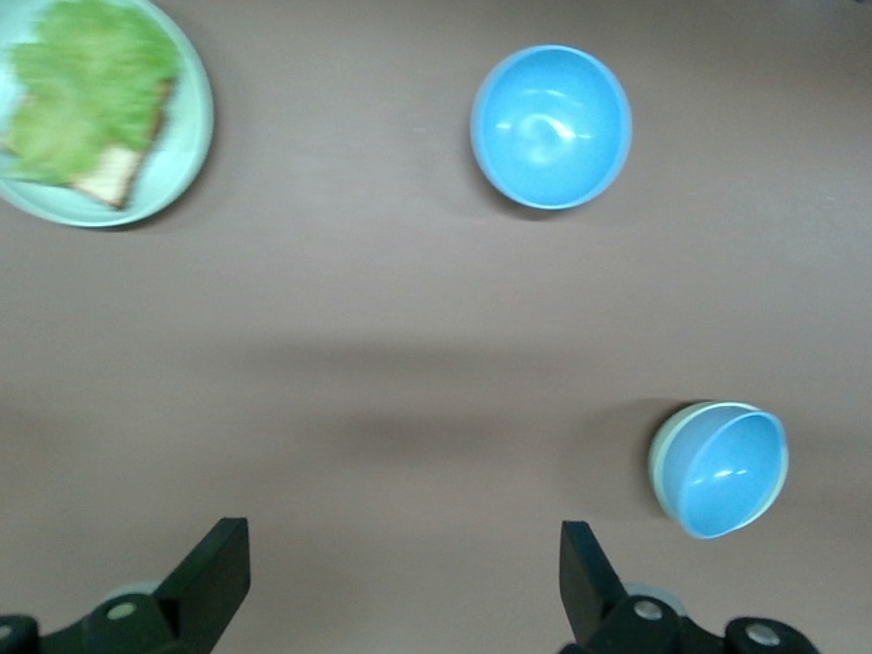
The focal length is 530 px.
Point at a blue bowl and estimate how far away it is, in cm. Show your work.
Position in the image: (552, 119)
Endpoints: (551, 45), (551, 209)
Size in pixels = 209 − 45 = 164 px
Physical size ≈ 13.7 cm
Depth = focal length × physical size ÷ size in pixels = 530 × 13.7 ÷ 164 = 44.3 cm
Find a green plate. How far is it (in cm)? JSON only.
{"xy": [173, 162], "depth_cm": 45.7}
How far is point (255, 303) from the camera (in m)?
0.491
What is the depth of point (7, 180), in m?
0.437
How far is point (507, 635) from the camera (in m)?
0.572
